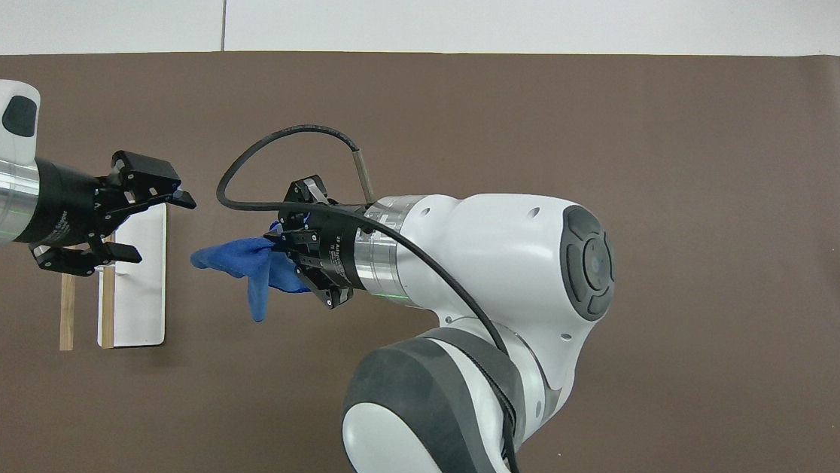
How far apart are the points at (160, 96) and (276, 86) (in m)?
0.200
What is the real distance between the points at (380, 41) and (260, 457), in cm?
72.8
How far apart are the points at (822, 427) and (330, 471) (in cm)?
79.3
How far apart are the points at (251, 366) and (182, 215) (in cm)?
28.0
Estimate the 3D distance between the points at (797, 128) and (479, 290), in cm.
85.1
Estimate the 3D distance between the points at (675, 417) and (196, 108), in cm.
95.1
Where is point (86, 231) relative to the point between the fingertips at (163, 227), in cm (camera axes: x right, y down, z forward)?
-0.4, 1.4, -12.1
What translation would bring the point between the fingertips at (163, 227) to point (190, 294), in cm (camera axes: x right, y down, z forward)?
-9.9, 8.7, 27.1
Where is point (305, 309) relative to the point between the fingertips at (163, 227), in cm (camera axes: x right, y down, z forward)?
8.9, 11.2, 27.4
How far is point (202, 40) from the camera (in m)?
0.903
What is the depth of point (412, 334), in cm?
84.6
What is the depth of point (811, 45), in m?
0.903
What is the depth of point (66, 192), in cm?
43.0
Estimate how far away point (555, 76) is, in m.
0.892
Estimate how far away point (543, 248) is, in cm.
29.8
